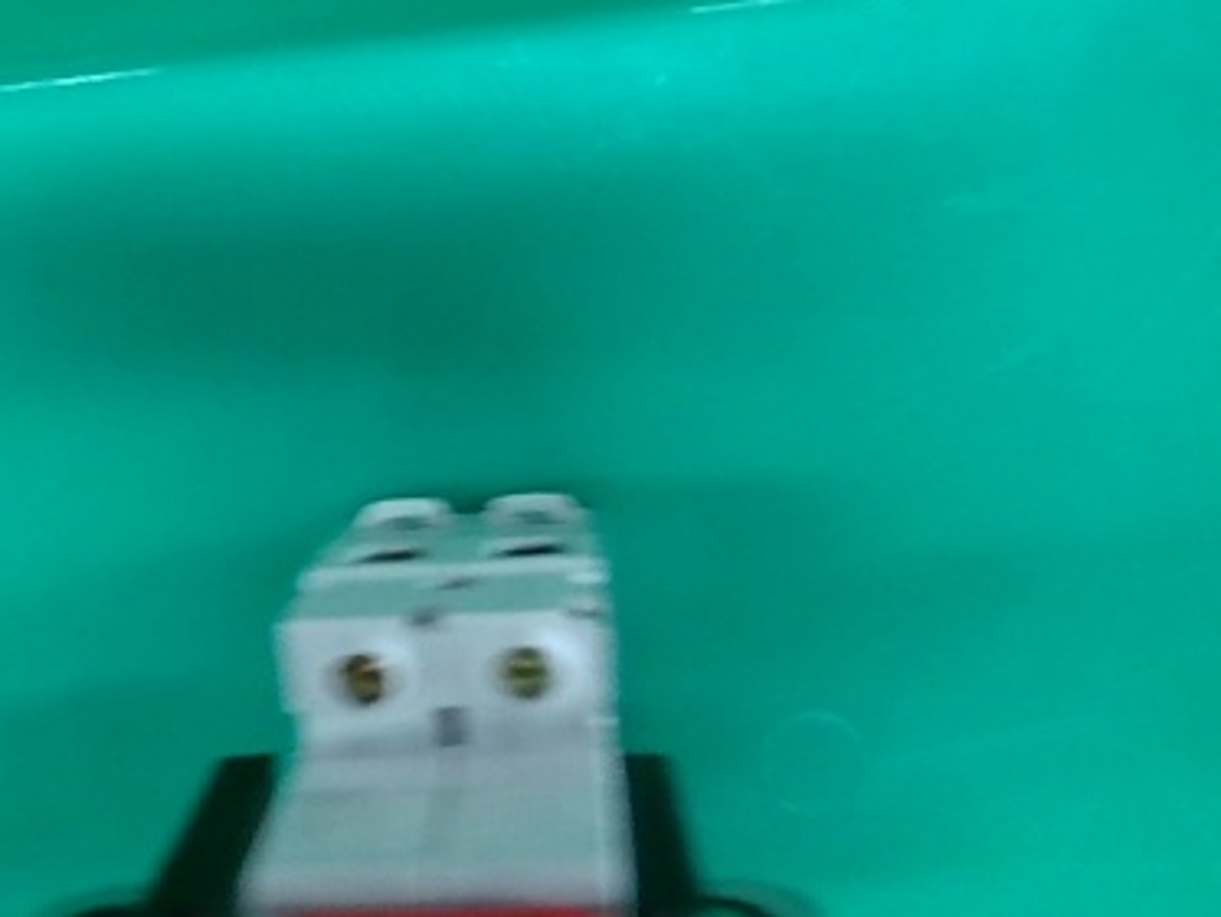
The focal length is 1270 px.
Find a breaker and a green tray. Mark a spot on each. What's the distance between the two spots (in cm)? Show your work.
Breaker: at (437, 895), depth ≈ 11.7 cm
Green tray: at (967, 171), depth ≈ 16.9 cm
Difference in the image plane ≈ 10.1 cm
Depth difference = 16.9 - 11.7 = 5.2 cm
Straight-line distance = √(difference in the image plane² + depth difference²) = √(10.1² + 5.2²) = 11.4 cm
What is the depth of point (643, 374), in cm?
17.6
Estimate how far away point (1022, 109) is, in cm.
16.7
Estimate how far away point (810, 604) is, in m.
0.182
